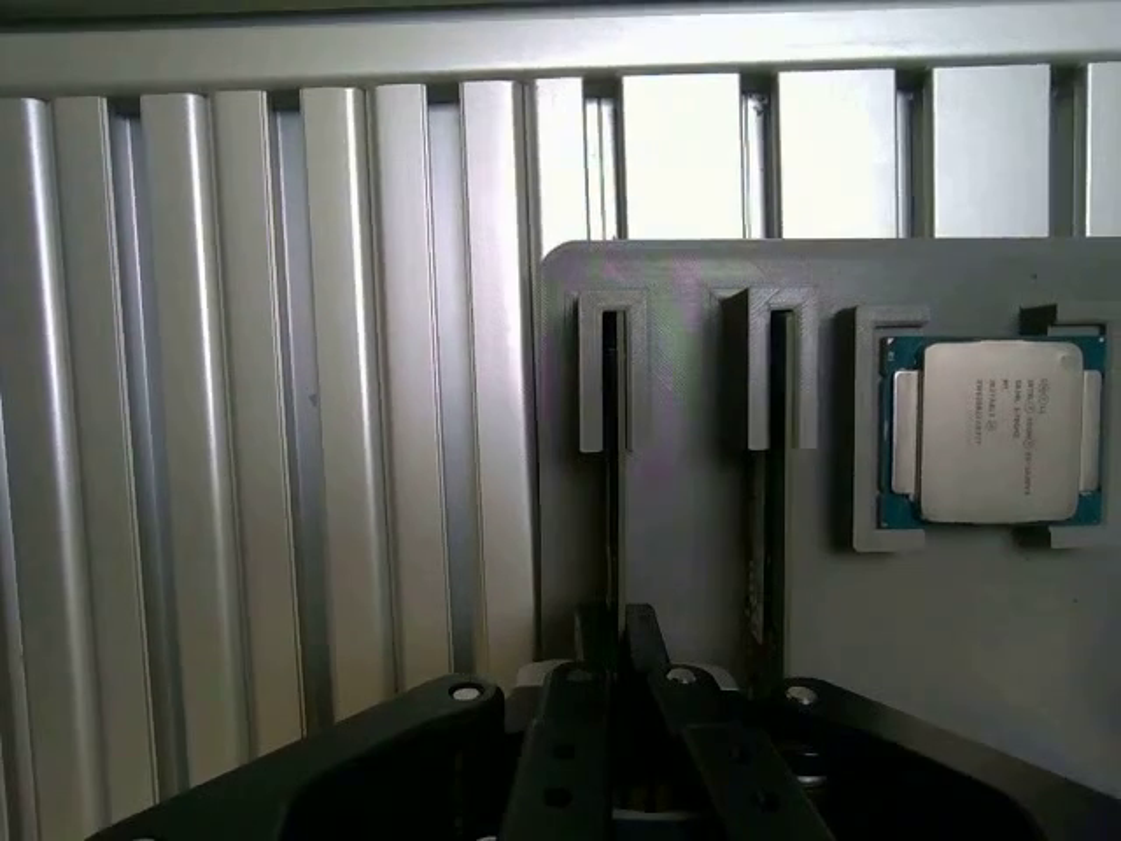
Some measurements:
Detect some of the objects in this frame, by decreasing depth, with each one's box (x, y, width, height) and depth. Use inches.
- silver CPU processor: [892, 340, 210, 184], 6.1 in
- gray plastic tray: [536, 240, 585, 555], 6.0 in

